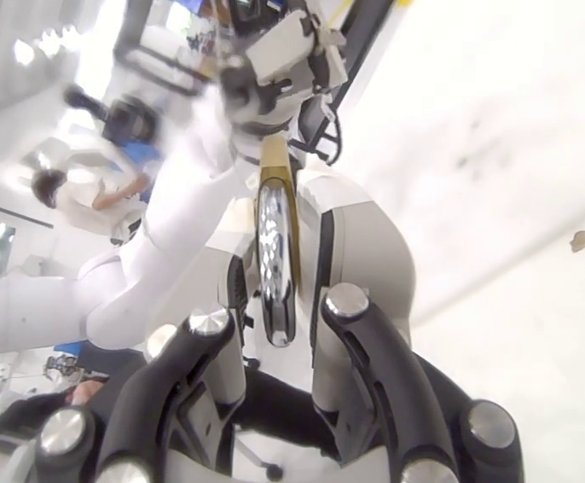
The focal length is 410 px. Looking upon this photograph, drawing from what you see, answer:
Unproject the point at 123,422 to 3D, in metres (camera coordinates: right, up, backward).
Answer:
(-0.029, -0.031, -0.070)

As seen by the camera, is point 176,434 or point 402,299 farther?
point 402,299

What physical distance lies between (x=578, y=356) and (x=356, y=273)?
0.616 ft

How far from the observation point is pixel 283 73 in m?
0.248

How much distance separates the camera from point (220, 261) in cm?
10.6

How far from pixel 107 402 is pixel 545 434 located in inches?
9.13

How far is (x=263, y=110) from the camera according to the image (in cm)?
26.8

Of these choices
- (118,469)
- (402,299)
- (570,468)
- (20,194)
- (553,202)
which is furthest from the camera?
(20,194)

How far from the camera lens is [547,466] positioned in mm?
213

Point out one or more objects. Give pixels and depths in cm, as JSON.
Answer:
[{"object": "padlock", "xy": [273, 182], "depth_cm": 11.7}]

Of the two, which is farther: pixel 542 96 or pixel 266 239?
pixel 542 96

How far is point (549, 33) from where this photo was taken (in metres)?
0.299

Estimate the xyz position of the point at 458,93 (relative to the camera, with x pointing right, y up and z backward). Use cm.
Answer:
(15.8, 14.1, -38.2)

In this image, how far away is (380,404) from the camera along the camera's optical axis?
73mm

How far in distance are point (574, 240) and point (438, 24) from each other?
1.085 feet

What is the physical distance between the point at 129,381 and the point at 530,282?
0.252 metres

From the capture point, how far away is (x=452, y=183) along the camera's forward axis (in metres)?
0.351

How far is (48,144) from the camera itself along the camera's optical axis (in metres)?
4.633
